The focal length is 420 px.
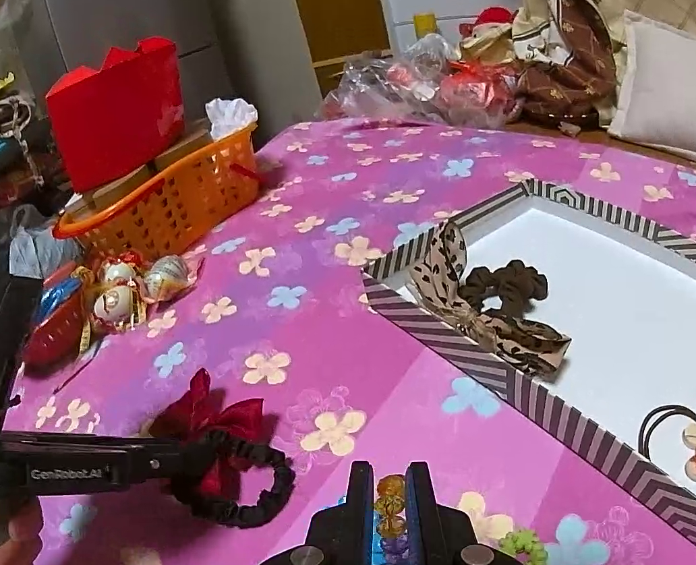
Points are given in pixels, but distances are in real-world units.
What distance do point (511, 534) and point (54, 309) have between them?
0.47 m

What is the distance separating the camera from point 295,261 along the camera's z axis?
422mm

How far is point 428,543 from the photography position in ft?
0.23

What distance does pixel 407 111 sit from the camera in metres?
0.86

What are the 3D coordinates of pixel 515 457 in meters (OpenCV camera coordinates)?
(0.093, 0.094, 0.201)

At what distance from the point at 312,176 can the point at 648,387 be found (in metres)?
0.55

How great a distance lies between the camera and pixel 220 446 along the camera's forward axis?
229 mm

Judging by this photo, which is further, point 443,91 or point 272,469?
point 443,91

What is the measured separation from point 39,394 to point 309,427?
1.199 ft

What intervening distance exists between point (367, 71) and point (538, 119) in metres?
0.39

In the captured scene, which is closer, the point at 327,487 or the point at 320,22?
the point at 327,487

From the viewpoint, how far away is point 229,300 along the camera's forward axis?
40.8 cm

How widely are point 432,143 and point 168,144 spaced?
41.8 cm

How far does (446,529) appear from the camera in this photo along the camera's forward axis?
0.07 meters

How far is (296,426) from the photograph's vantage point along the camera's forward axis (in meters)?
0.26

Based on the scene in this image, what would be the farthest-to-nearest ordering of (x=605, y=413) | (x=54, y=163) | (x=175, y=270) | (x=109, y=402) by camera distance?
(x=54, y=163) → (x=175, y=270) → (x=109, y=402) → (x=605, y=413)

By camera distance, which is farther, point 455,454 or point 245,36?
point 245,36

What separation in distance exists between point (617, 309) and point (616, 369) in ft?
0.21

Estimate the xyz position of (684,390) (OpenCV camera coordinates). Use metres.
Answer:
(0.216, 0.057, 0.197)

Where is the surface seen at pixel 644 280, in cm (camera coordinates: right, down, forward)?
(24.5, -1.4, 28.6)

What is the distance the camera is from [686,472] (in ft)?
0.51

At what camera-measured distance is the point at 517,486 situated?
186 millimetres

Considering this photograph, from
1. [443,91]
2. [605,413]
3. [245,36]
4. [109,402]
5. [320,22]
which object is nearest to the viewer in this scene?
[605,413]
